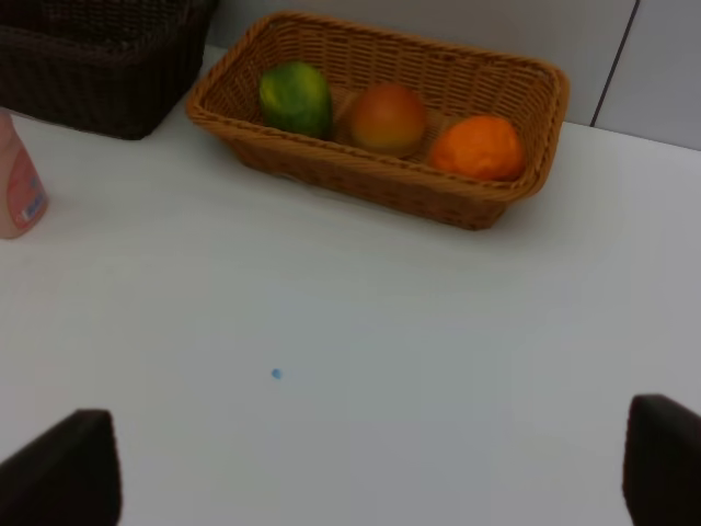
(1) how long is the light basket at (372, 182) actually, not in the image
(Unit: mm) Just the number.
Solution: 283
